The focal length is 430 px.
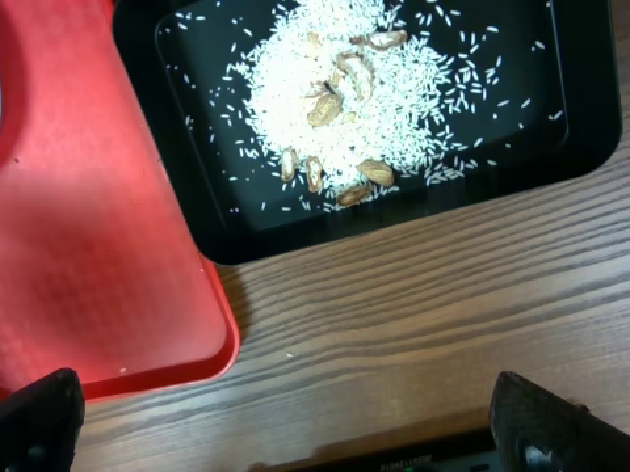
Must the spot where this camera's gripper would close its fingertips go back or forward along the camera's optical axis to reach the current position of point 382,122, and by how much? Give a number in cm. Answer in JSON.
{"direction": "forward", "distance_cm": 19.8}

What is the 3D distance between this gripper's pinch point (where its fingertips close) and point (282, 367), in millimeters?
287

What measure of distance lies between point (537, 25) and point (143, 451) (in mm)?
490

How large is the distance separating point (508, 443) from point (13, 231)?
1.306ft

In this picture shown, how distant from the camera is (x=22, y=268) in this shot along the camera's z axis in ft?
1.178

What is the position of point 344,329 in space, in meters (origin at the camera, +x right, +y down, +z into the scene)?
(0.024, 0.077, 0.352)

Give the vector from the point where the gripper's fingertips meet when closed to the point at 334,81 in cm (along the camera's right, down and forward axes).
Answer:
(1.9, -13.7, 18.9)

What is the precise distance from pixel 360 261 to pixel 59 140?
0.829ft

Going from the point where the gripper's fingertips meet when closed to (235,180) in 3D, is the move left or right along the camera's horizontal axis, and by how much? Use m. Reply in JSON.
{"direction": "left", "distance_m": 0.053}

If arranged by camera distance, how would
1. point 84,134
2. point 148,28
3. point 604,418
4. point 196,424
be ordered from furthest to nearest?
point 196,424
point 604,418
point 84,134
point 148,28

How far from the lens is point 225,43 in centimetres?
28.6

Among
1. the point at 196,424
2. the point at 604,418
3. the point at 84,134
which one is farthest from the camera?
the point at 196,424

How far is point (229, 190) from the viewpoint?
32.0 centimetres

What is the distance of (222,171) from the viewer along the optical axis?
1.034 ft

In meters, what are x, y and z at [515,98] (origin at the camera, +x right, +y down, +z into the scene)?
(0.129, -0.089, 0.283)

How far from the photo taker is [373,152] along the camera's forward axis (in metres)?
0.300

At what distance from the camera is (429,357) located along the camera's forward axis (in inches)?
13.88

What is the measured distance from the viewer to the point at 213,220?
1.046ft

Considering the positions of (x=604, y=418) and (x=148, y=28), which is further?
(x=604, y=418)

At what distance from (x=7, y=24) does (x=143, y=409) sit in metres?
0.346

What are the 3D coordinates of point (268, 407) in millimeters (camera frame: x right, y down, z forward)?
(-43, 156, 384)

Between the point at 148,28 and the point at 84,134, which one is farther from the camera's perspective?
the point at 84,134

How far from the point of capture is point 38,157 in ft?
1.065

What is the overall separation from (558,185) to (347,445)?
0.912ft

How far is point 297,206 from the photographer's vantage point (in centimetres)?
31.9

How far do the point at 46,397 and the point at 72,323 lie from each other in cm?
34.4
